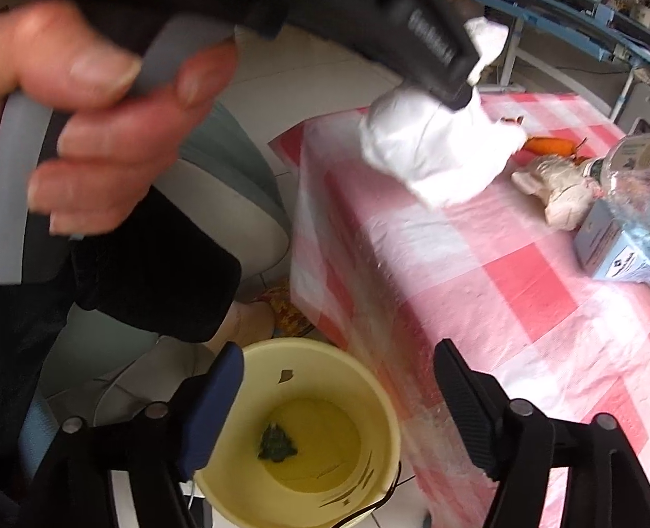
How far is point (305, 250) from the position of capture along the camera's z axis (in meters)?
0.31

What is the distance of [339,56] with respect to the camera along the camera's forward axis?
160.7 centimetres

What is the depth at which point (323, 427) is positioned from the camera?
0.43 metres

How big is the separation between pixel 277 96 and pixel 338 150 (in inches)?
51.95

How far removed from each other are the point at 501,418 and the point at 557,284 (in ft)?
0.48

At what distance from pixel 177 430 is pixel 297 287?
331mm

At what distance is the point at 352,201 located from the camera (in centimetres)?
19.9

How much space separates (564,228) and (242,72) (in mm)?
1835

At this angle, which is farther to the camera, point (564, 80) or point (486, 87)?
point (486, 87)

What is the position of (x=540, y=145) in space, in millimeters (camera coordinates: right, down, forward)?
(206, -116, 239)

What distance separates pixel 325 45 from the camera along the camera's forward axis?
1.75 meters

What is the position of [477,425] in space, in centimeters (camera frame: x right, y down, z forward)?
(3.7, 4.0, 6.4)

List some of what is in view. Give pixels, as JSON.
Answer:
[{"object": "yellow bucket", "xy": [380, 414]}]

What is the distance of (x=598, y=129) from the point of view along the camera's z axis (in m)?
0.30

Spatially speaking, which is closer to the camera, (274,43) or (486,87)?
(486,87)

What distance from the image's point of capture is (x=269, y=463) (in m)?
0.41

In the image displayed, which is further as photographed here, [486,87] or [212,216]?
[486,87]

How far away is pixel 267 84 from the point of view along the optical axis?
4.610 feet
